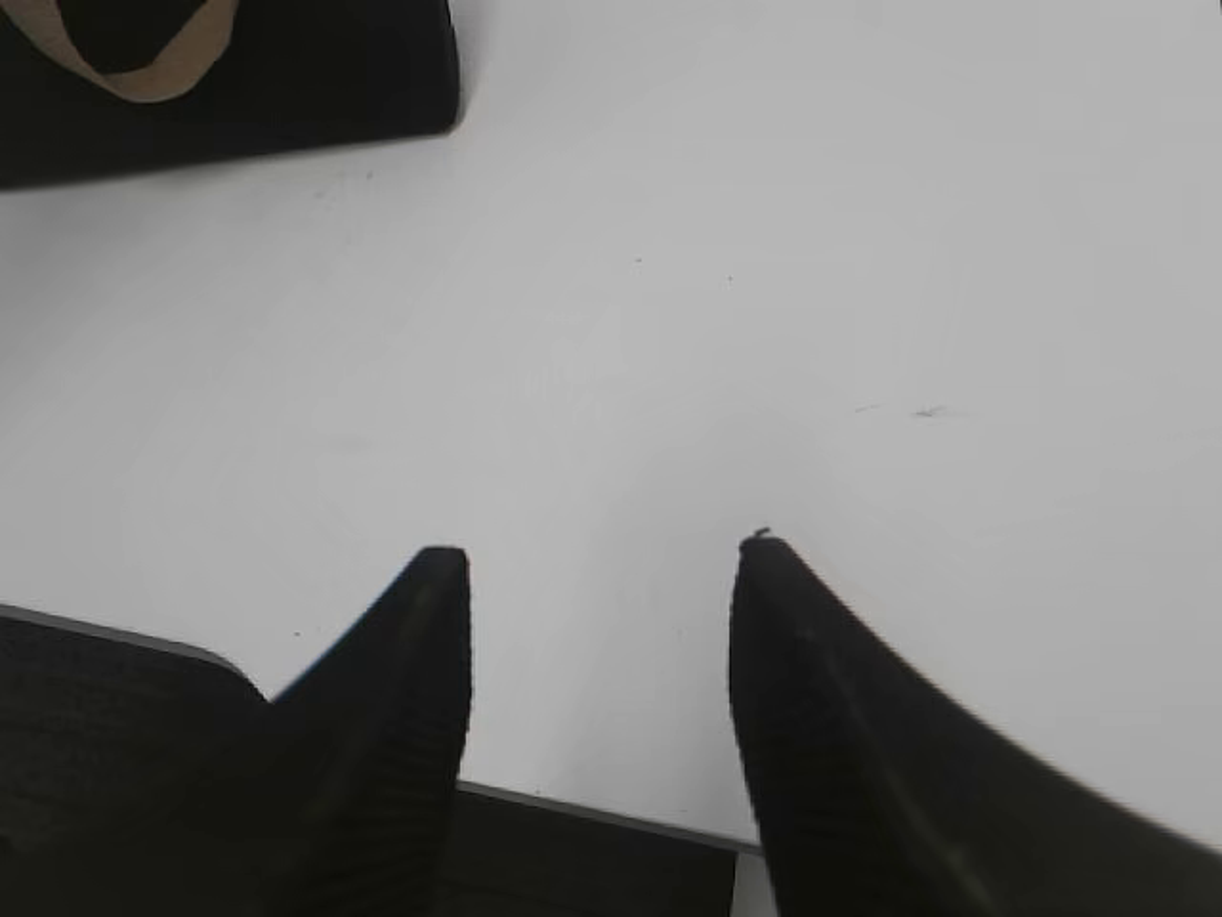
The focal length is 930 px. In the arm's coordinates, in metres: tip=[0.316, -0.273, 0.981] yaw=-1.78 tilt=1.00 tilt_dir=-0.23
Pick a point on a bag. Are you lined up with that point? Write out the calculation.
Bag: at (289, 86)
Where the gripper would land if lowered vertically: (571, 870)
Error right in the image ≈ -0.135 m
Error up in the image ≈ 0.328 m
Image right, in the arm's axes = (cos(yaw), sin(yaw)) = (cos(-1.78), sin(-1.78)) = (-0.208, -0.978)
Image up, in the arm's axes = (-sin(yaw), cos(yaw)) = (0.978, -0.208)
Move = error right × image right + error up × image up = -0.135 × (-0.208, -0.978) + 0.328 × (0.978, -0.208) = (0.349, 0.064) m
New position = tip + move = (0.316, -0.273) + (0.349, 0.064) = (0.665, -0.209) m
Length of the move = √(0.349² + 0.064²) = 0.355 m
Lined up (within 0.02 m)? 0.355 ≥ 0.02, so no
